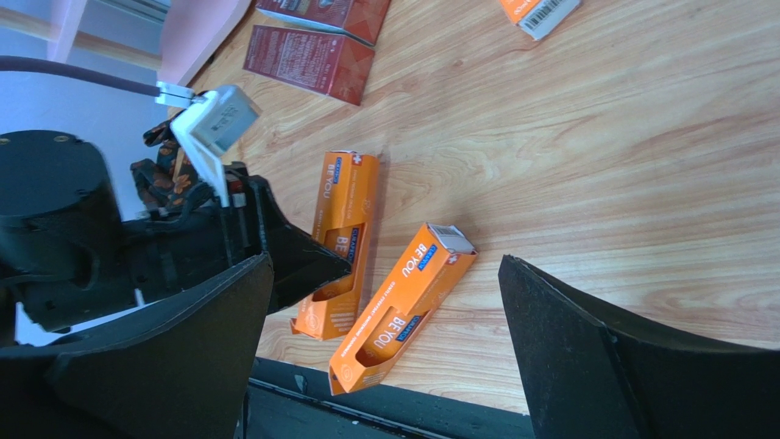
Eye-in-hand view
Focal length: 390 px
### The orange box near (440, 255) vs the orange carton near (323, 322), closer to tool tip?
The orange box

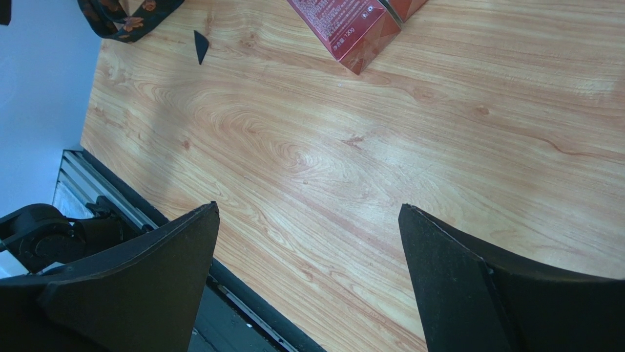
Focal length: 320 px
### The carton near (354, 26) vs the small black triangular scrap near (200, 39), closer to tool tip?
The carton

